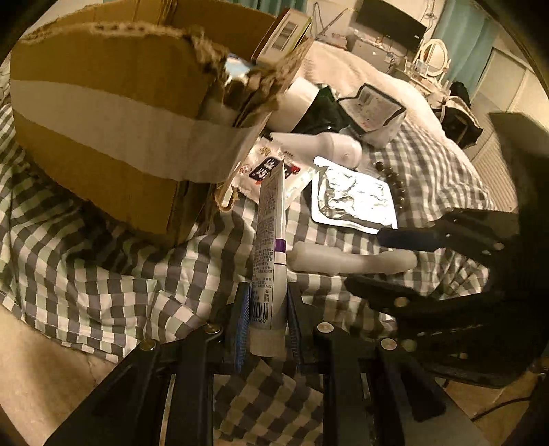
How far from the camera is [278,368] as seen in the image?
0.374ft

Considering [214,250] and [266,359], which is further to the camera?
[214,250]

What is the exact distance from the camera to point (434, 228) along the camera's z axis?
118mm

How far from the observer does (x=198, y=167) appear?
7.2cm

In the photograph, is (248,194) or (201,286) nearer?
(201,286)

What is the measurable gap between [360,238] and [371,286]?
0.227 ft

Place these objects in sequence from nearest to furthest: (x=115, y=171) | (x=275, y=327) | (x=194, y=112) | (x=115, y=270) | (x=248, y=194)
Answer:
(x=194, y=112), (x=115, y=171), (x=275, y=327), (x=115, y=270), (x=248, y=194)

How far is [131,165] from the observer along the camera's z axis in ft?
0.231

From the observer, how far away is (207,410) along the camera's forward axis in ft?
0.139

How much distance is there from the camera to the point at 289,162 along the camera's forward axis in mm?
182

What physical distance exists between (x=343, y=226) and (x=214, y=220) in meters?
0.108

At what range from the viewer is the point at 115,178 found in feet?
0.253

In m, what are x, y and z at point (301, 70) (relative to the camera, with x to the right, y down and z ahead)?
(0.076, -0.360, 0.355)

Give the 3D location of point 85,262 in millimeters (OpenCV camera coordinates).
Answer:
(-126, 20, 106)

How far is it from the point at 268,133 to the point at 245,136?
0.592 ft

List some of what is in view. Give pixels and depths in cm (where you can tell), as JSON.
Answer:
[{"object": "cardboard box", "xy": [102, 113]}, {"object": "checked cloth", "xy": [102, 288], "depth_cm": 10.4}, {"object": "white tube", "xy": [270, 247], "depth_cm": 11.2}]

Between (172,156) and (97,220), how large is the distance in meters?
0.135

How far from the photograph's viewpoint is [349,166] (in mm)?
201
